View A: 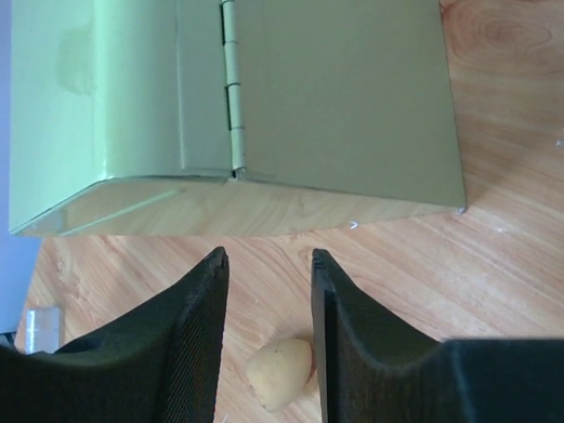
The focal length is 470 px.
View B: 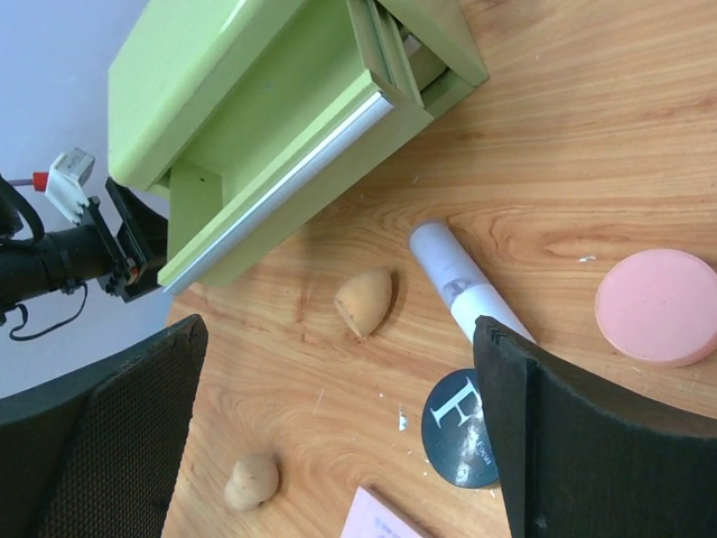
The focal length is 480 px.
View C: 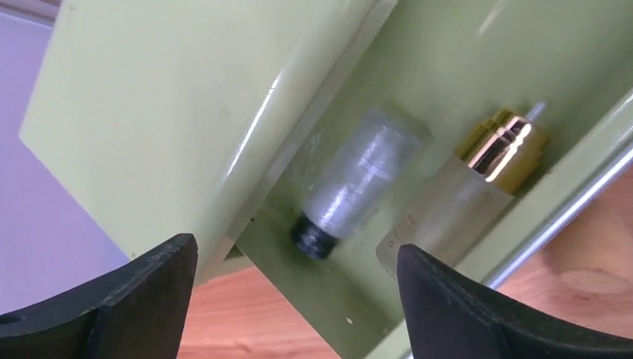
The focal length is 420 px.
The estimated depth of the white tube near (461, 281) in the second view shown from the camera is 11.5 in.
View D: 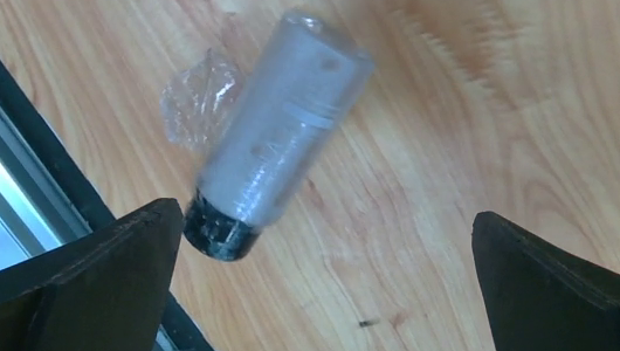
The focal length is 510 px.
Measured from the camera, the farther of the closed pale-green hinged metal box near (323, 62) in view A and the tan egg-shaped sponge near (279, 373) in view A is the tan egg-shaped sponge.
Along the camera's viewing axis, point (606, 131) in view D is 7.3 in out.
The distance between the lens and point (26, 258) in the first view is 26.5 in.
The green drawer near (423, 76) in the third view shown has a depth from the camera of 9.5 in.
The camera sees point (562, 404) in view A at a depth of 1.2 in.
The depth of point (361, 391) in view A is 2.0 in.
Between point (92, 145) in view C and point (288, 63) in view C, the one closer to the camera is point (288, 63) in view C.
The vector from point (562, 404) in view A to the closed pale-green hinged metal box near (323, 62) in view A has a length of 5.7 in.
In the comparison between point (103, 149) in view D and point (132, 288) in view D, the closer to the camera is point (132, 288) in view D.
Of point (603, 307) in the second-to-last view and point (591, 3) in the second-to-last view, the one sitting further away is point (603, 307) in the second-to-last view.
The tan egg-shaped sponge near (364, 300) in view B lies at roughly 13.8 in from the camera.
